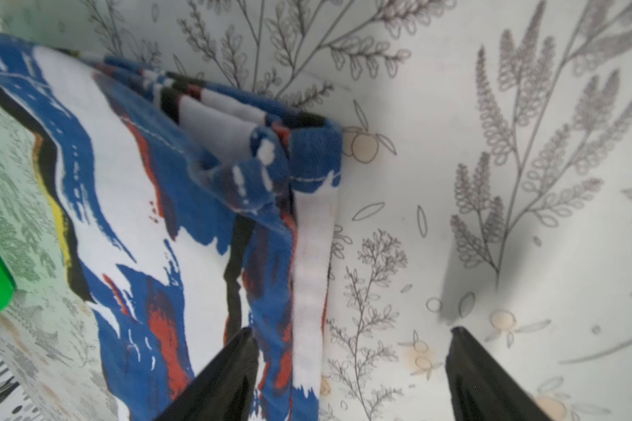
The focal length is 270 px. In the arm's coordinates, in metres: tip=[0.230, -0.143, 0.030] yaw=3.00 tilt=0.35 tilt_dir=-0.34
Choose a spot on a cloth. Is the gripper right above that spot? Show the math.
Cloth: pixel (174, 215)
Going straight down, the gripper lands at: (369, 300)
Error right in the picture ≈ -0.086 m
Error up in the picture ≈ 0.027 m
Picture right, in the arm's axes = (cos(yaw), sin(yaw)) = (cos(3.00), sin(3.00)) = (-0.990, 0.141)
Picture up, in the arm's axes = (-sin(yaw), cos(yaw)) = (-0.141, -0.990)
Move = error right × picture right + error up × picture up = -0.086 × (-0.990, 0.141) + 0.027 × (-0.141, -0.990) = (0.081, -0.039) m
Goal = tip + move = (0.230, -0.143) + (0.081, -0.039) = (0.311, -0.182) m
Length of the move = √(0.081² + (-0.039)²) = 0.090 m
Lined up (within 0.02 m)? 0.090 ≥ 0.02, so no
